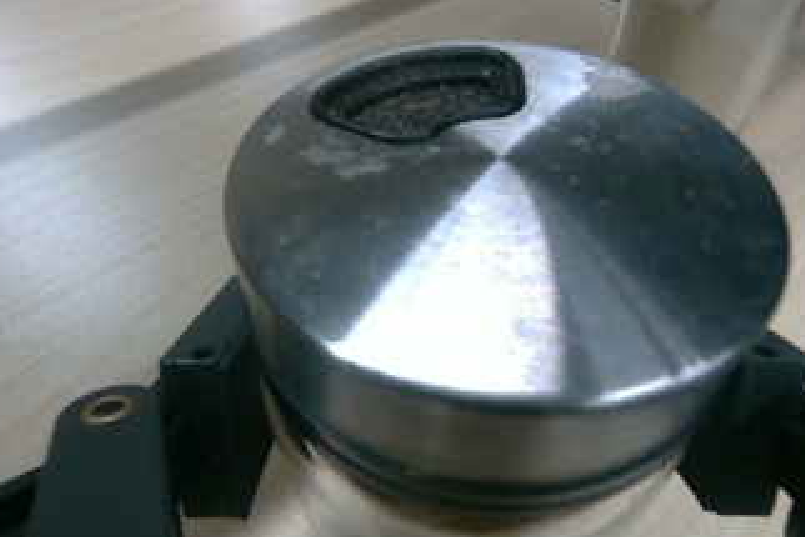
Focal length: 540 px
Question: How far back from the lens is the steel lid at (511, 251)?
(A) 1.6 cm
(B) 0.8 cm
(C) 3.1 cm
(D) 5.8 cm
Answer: D

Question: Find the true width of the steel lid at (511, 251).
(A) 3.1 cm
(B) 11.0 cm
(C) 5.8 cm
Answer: C

